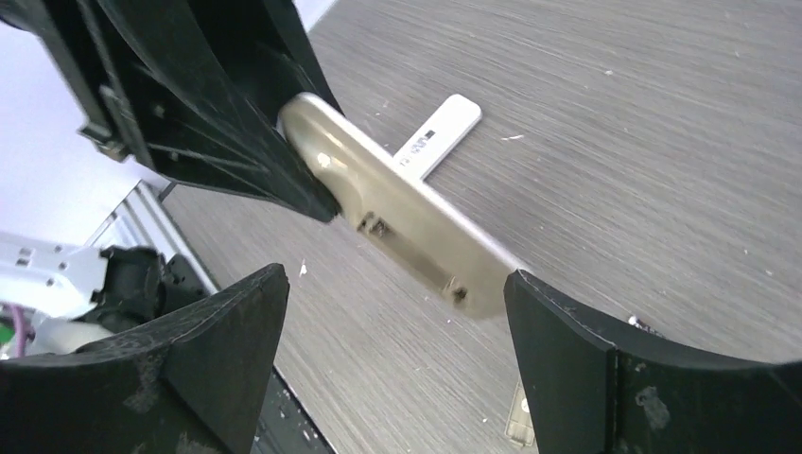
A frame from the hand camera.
How much further along its pointing direction must the tool tip go to reach the level of the white bar @ x=455, y=117? Tell me briefly. Estimated 320 millimeters.
Need the left-right offset of the white bar @ x=455, y=117 wrt the fingertips. Tell me briefly. 62 millimeters right, roughly.
